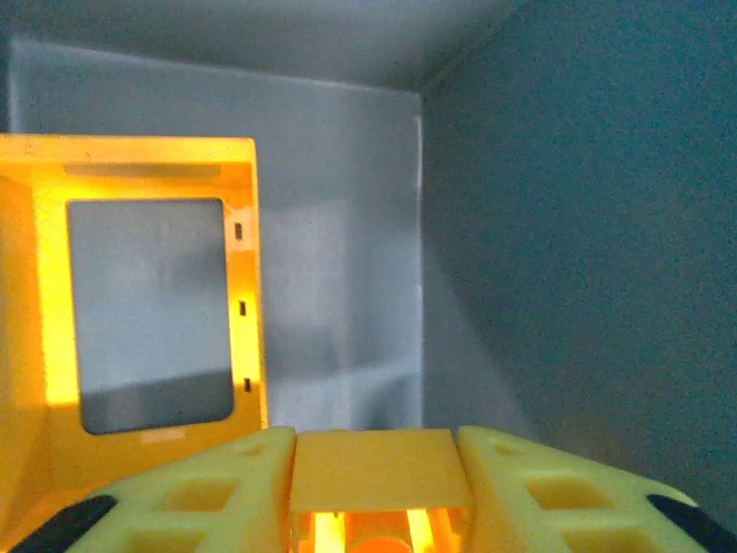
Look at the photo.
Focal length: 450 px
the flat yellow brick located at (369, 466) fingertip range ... 1.1 cm
